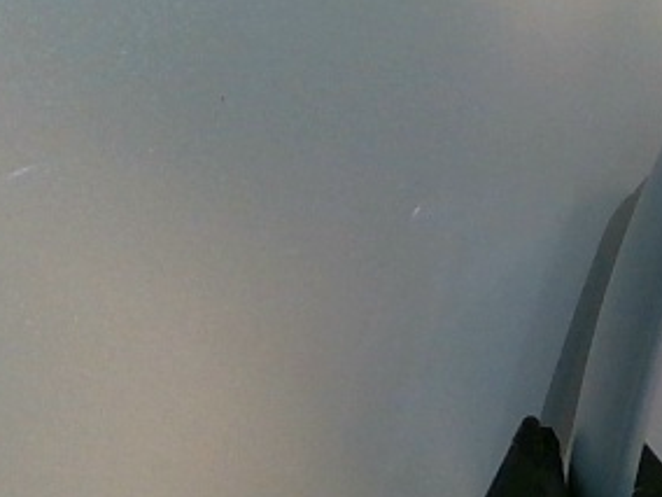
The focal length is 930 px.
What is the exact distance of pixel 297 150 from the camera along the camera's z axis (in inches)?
14.97

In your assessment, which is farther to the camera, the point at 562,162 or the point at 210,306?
the point at 562,162

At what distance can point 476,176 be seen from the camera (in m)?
0.417

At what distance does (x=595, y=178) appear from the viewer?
0.448 metres

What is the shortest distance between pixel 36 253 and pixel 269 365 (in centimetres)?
9.3

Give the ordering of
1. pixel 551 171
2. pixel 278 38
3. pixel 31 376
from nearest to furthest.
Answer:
pixel 31 376, pixel 278 38, pixel 551 171

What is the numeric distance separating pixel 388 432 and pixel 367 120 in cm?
13.1

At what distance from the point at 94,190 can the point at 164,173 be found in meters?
0.026

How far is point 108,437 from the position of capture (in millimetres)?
341

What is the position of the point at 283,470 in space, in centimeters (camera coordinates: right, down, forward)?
(-1.7, 8.6, 36.7)

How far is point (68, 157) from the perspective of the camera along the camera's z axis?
13.46 inches

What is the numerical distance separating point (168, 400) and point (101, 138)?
96mm

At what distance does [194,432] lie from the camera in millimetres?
354

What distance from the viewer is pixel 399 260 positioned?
397mm

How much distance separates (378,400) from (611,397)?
0.308 m

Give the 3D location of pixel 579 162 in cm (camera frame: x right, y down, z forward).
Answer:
(12.1, -4.2, 44.4)

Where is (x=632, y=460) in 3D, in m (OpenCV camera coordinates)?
(0.027, 0.019, 0.081)

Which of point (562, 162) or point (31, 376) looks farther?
point (562, 162)

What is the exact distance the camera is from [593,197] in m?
0.447

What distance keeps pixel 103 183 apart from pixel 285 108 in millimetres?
77

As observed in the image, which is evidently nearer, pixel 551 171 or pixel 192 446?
pixel 192 446

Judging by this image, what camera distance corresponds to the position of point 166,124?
358mm

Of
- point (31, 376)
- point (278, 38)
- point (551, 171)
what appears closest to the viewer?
point (31, 376)
